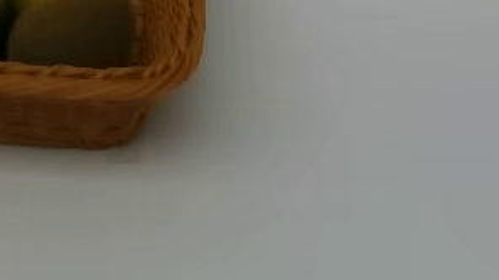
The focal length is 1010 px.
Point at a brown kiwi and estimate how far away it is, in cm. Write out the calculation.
Pixel: (83, 24)
Endpoints: (19, 18), (135, 25)
Apparent span = sqrt((135 - 19)^2 + (25 - 18)^2) = 116 px
Actual span ≈ 6.8 cm
Distance = focal length * actual span / apparent span = 1010 * 6.8 / 116 = 59.2 cm
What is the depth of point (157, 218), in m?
0.557
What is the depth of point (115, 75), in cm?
51.7
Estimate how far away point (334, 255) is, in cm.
54.4
